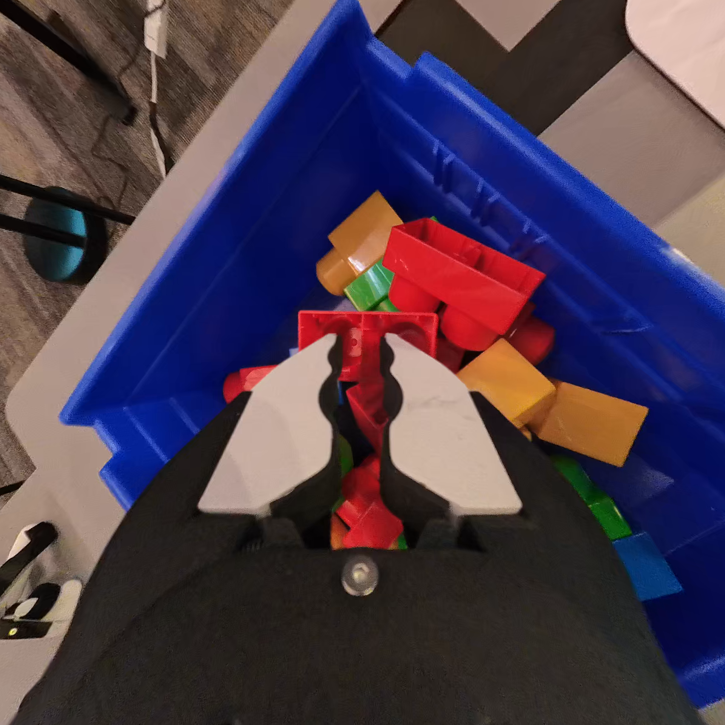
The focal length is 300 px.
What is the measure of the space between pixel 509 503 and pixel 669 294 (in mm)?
79

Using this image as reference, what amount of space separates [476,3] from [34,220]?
179.6 cm

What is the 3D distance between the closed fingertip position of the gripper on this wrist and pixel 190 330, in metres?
0.094

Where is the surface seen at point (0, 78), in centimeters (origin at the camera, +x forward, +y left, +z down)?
(133.8, 159.4, -124.9)

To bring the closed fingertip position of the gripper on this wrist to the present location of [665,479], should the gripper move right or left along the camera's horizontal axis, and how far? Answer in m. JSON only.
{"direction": "right", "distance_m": 0.166}

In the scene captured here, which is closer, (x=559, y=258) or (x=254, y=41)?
(x=559, y=258)

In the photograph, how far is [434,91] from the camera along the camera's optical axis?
0.097 meters

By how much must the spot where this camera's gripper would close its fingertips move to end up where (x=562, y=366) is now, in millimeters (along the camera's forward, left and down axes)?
(31, -114, 13)

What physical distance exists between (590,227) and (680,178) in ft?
0.432

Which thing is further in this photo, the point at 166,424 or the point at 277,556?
the point at 166,424

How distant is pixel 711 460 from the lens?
0.139 meters

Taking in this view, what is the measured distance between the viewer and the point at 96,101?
1.206m

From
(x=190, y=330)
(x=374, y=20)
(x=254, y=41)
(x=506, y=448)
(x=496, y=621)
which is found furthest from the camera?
(x=254, y=41)

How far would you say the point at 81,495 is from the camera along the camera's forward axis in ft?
0.985

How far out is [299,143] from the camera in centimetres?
12.3

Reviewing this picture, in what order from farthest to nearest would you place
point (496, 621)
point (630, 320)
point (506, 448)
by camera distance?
point (630, 320), point (506, 448), point (496, 621)

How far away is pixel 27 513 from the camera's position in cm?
45.6

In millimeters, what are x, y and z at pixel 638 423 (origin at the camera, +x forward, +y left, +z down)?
(143, -129, 29)

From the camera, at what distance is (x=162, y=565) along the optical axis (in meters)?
0.054

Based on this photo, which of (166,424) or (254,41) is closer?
(166,424)

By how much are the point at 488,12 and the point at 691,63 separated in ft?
0.356

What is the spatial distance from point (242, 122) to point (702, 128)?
275mm

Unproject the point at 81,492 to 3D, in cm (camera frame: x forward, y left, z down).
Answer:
(29.9, 27.6, 12.8)

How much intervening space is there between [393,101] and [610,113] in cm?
13.5

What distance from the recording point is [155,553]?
55 mm

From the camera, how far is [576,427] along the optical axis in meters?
0.150

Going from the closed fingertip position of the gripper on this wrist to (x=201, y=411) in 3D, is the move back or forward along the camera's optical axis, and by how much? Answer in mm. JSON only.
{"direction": "forward", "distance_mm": 59}
